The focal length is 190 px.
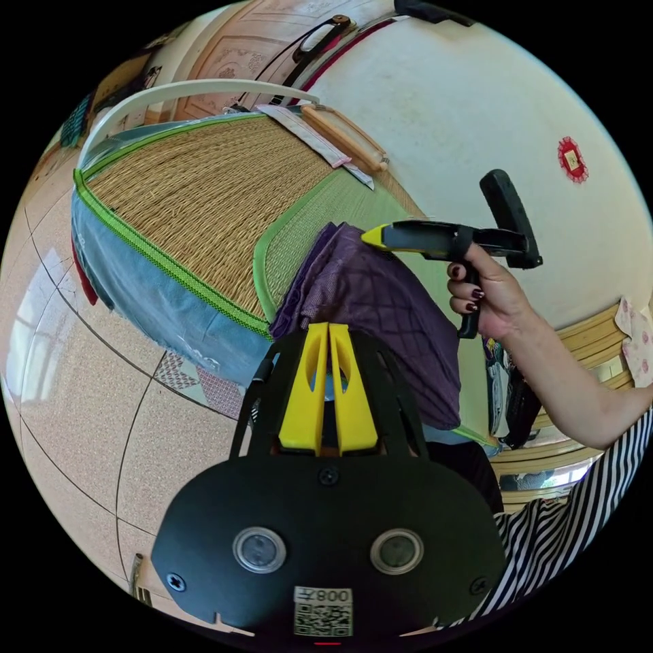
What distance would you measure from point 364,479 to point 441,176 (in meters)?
1.77

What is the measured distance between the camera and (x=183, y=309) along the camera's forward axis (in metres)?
0.26

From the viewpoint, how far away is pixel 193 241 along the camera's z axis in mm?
243

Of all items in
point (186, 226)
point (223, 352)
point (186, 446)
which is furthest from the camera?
point (186, 446)

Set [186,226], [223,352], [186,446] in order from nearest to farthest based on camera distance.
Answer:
[186,226], [223,352], [186,446]

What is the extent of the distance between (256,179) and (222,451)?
1224mm

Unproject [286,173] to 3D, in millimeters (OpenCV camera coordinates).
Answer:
(-131, -479, 444)

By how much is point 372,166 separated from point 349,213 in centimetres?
53.8

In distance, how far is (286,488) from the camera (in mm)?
45

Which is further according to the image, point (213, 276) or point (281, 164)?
point (281, 164)

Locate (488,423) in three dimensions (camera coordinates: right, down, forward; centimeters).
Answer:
(122.2, 69.5, 106.7)

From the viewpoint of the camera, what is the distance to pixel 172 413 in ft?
2.45

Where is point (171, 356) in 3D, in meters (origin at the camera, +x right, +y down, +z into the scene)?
(-0.855, 0.126, 0.814)

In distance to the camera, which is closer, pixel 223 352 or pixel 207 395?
pixel 223 352

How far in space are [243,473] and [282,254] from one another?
0.37 meters

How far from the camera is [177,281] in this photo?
22.1 cm

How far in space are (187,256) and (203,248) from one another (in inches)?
1.24

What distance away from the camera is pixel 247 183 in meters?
0.34

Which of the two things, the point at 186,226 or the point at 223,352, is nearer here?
the point at 186,226

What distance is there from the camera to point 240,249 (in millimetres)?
298

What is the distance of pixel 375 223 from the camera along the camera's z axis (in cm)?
67.4

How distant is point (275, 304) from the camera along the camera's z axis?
0.31 m

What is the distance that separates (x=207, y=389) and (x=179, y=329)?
767 mm
